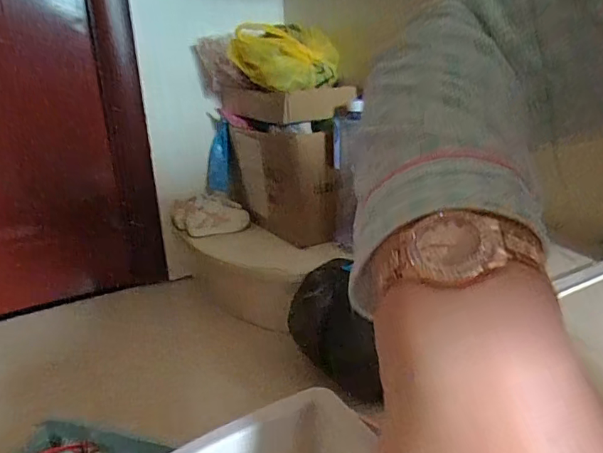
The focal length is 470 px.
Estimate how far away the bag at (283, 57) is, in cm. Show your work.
Edge pixels: (227, 55), (339, 59)
Actual size ≈ 20.9 cm
Apparent size = √((339 − 227)² + (59 − 55)²) = 112 px
Depth = focal length × actual size / apparent size = 470 × 20.9 / 112 = 87.7 cm
